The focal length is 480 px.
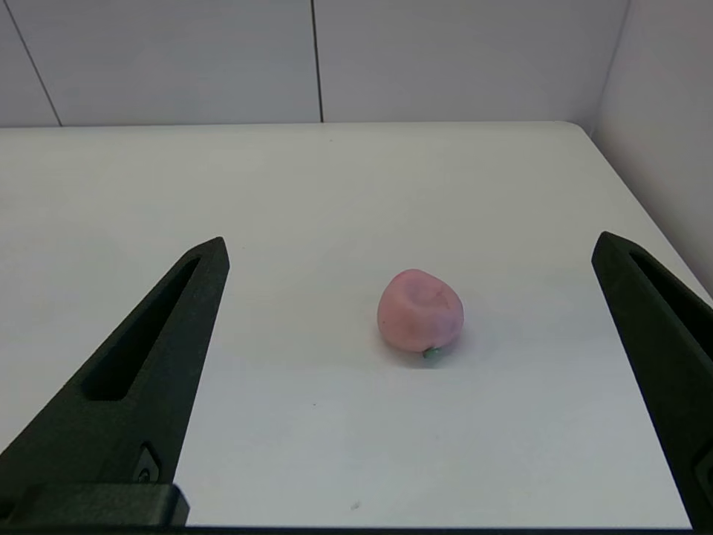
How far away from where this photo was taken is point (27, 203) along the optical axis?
1.790 ft

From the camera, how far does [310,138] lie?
0.662 metres

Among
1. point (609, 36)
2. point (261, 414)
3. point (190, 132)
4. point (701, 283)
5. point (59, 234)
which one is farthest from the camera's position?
point (190, 132)

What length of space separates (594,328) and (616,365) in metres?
0.036

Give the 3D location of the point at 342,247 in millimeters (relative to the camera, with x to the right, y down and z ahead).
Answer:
(-13, -19, 453)

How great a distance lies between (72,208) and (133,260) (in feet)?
0.481

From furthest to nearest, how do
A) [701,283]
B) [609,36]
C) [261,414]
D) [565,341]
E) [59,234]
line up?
1. [609,36]
2. [59,234]
3. [701,283]
4. [565,341]
5. [261,414]

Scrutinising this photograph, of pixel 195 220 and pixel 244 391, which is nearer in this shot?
pixel 244 391

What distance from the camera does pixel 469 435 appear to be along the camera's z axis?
0.292m

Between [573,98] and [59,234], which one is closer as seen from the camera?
[59,234]

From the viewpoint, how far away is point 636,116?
567 mm

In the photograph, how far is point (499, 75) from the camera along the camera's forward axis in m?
0.647

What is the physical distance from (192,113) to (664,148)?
60.8cm

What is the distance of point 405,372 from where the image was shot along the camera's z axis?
13.09 inches

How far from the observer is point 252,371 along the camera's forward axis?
0.338 m

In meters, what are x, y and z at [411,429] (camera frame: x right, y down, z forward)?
(0.034, 0.100, 0.296)

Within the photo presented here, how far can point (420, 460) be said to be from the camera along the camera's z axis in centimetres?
28.0

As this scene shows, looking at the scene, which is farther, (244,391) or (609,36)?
(609,36)

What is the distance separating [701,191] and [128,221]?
569 millimetres

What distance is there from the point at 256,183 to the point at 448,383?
1.143 feet

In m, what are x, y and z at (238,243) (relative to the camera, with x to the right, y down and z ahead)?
(-0.113, -0.023, 0.465)

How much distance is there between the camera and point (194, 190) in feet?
1.813

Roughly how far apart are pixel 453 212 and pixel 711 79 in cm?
26.2
